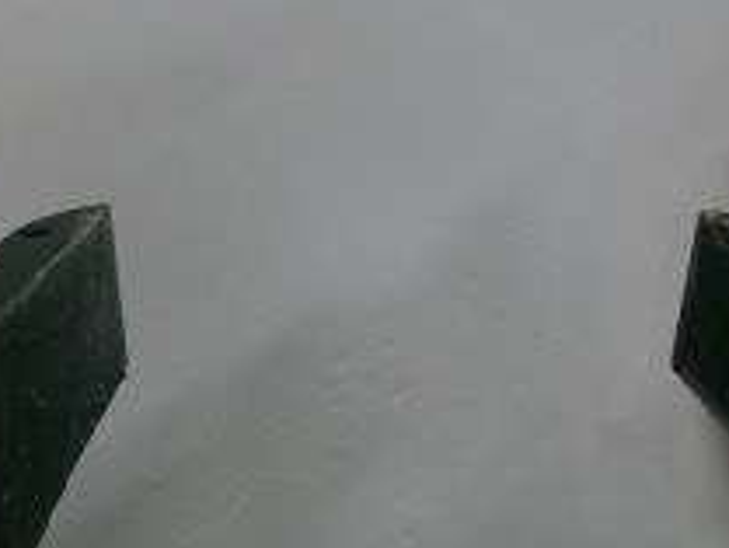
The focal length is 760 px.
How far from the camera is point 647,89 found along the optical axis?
17.2cm

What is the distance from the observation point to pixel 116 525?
0.394 ft

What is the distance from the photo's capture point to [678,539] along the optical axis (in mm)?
130

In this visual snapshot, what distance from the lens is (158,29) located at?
16.2cm

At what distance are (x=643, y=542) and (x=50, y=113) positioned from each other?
137 millimetres

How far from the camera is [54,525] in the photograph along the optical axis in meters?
0.119

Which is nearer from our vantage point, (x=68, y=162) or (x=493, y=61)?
(x=68, y=162)

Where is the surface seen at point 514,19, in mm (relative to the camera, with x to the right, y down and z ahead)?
(35, -59, 176)

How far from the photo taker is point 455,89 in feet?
0.541

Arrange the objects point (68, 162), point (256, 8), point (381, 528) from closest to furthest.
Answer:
point (381, 528), point (68, 162), point (256, 8)

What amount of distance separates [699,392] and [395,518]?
5.3 cm

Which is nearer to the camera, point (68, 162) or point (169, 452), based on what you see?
point (169, 452)

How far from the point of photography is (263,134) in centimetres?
15.4

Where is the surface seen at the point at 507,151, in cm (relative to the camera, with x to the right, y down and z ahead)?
(3.0, -2.6, 16.0)

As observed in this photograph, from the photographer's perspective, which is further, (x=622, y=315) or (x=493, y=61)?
(x=493, y=61)

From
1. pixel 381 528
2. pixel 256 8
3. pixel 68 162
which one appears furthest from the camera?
pixel 256 8

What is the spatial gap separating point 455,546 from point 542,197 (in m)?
0.071

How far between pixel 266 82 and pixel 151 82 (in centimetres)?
2.4

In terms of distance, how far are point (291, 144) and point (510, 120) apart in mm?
48

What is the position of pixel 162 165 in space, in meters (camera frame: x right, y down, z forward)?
(-0.040, -0.021, 0.148)

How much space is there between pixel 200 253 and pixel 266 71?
4.5cm

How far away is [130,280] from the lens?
138 mm

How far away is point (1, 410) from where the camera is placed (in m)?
0.073
